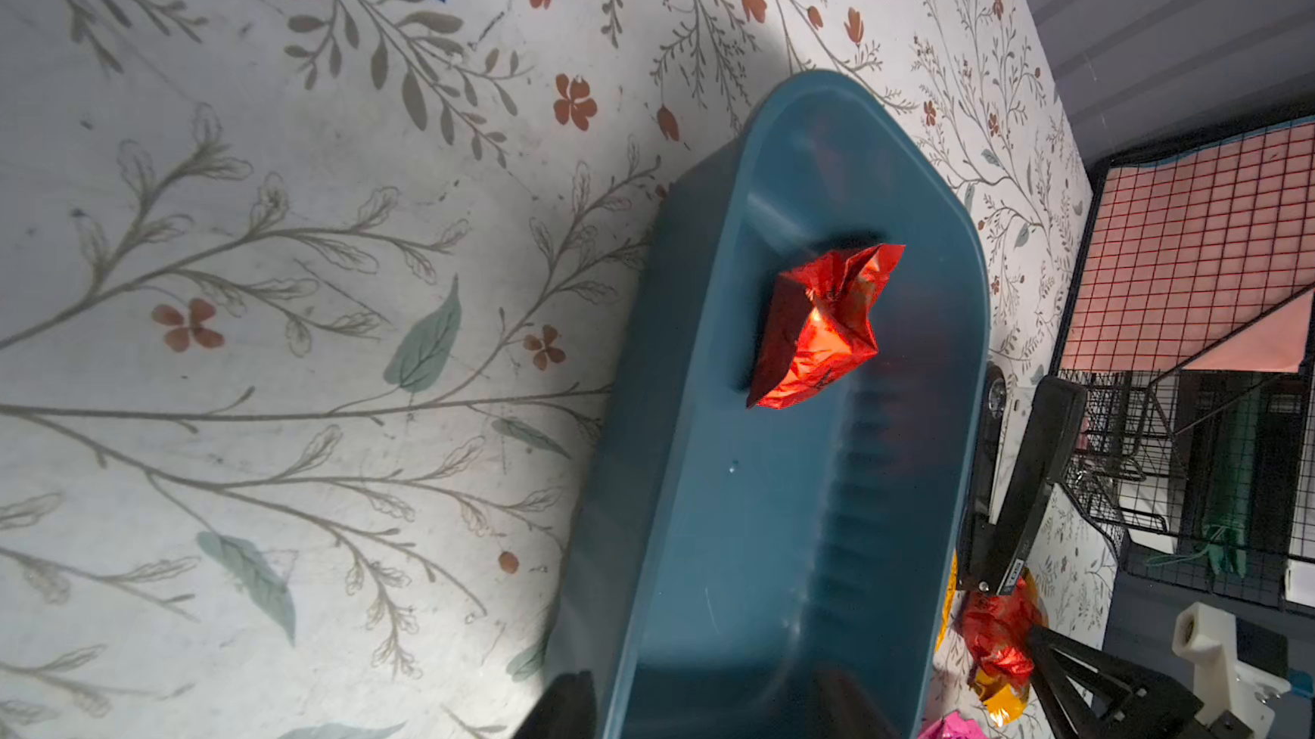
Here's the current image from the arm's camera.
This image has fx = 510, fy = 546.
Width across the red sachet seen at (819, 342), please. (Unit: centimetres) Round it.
5
